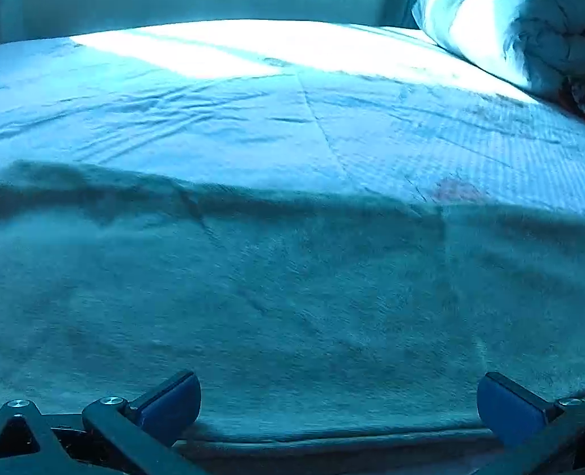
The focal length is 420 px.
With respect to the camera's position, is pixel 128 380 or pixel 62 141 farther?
pixel 62 141

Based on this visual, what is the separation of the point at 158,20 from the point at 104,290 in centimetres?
158.8

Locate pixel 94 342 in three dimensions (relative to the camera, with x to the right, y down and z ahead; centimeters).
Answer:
(-9.4, 4.7, 17.9)

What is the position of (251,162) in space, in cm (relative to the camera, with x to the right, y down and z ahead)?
(-3.5, -6.2, 34.9)

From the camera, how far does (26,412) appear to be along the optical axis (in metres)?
0.08

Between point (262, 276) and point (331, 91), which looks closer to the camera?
point (262, 276)

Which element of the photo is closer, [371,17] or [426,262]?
[426,262]

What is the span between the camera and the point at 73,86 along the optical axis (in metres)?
0.56

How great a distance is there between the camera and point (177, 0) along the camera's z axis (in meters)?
1.43

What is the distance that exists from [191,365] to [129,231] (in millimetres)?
107

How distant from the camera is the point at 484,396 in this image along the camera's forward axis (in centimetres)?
11.7

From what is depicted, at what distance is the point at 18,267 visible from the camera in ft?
0.69

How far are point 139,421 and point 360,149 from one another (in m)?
0.33

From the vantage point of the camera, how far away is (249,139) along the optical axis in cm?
39.4

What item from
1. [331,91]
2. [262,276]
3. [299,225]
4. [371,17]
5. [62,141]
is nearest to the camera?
[262,276]

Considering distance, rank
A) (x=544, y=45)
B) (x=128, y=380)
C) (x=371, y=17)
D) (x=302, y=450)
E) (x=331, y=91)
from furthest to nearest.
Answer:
1. (x=371, y=17)
2. (x=544, y=45)
3. (x=331, y=91)
4. (x=128, y=380)
5. (x=302, y=450)

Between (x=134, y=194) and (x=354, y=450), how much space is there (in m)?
0.21

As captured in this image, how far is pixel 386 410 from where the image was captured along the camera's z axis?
0.16 metres

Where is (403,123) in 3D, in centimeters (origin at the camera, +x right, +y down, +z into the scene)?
(12.1, -12.8, 45.0)

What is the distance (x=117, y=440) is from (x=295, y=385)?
10.6 centimetres

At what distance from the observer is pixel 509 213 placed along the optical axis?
289 millimetres

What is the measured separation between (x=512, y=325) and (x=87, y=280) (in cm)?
23.2

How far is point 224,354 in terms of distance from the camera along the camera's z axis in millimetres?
184
